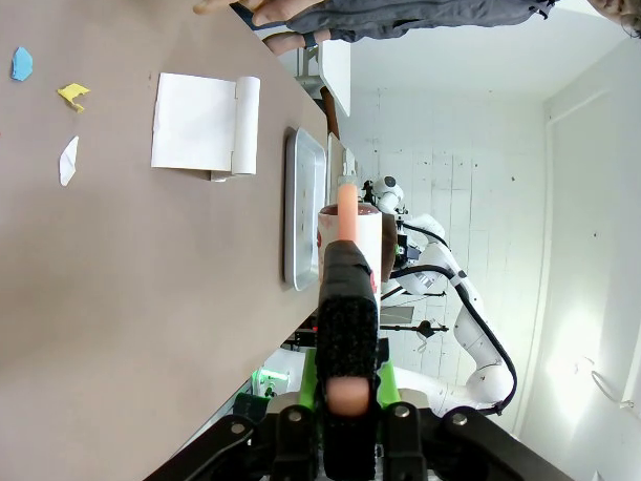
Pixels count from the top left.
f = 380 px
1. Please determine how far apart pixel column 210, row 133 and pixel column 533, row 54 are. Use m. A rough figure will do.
2.9m.
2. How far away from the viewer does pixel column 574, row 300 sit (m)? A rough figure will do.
2.6m.
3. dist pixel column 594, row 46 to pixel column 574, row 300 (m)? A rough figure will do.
2.0m.
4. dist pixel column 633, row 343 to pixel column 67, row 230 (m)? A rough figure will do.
2.6m.
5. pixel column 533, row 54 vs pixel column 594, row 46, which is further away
Pixel column 533, row 54.
